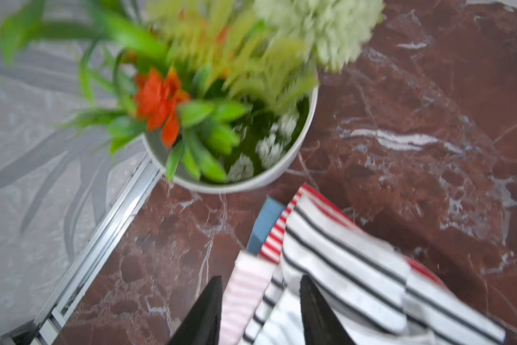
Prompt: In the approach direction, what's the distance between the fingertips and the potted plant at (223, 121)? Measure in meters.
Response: 0.041 meters

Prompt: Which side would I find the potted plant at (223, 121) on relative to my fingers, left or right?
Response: left

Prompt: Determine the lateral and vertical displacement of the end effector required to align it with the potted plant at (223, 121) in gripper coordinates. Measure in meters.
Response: 0.019 meters left and 0.065 meters up

